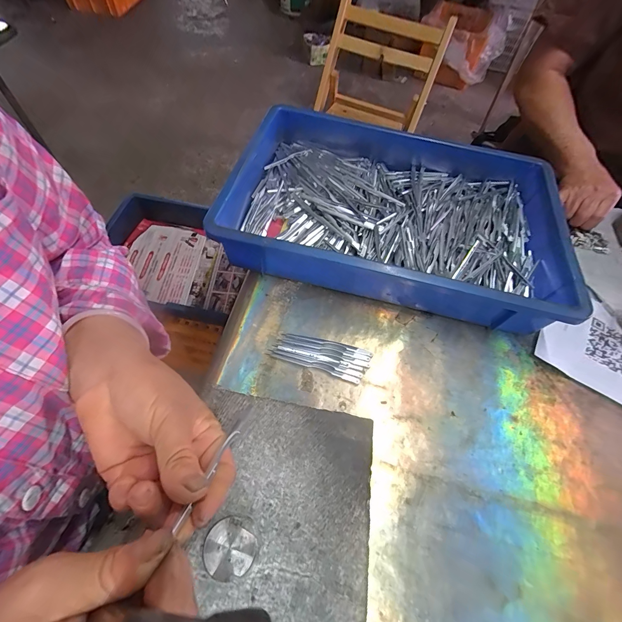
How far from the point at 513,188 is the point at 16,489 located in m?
0.661

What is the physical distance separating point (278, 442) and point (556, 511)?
27.5 cm

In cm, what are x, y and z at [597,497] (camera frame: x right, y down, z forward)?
(28.1, 18.3, 30.3)

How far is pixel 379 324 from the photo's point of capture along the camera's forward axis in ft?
1.279

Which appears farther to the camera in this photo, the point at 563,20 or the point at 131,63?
the point at 131,63

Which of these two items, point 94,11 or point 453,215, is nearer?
point 453,215

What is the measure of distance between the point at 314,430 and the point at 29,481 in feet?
0.657

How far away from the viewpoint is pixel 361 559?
221 mm

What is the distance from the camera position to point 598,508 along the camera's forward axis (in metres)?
0.298

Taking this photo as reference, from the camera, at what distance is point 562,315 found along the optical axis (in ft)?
1.068

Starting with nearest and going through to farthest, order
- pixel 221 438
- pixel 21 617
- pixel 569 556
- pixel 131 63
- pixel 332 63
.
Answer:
1. pixel 21 617
2. pixel 221 438
3. pixel 569 556
4. pixel 332 63
5. pixel 131 63

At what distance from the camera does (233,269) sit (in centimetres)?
74.1

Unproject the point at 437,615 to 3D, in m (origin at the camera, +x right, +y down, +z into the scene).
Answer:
(0.103, 0.247, 0.251)

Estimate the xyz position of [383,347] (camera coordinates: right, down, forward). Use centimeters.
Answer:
(8.8, 4.4, 37.3)

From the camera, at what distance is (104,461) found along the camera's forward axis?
0.202 meters

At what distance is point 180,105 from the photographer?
163.9cm

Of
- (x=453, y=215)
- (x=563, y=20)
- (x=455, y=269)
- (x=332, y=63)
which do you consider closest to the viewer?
(x=455, y=269)

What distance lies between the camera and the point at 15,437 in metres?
0.196

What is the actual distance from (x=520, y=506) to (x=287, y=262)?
33.9cm

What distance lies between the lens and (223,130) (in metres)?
1.526

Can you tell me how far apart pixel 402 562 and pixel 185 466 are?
0.706ft

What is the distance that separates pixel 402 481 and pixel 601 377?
0.281m
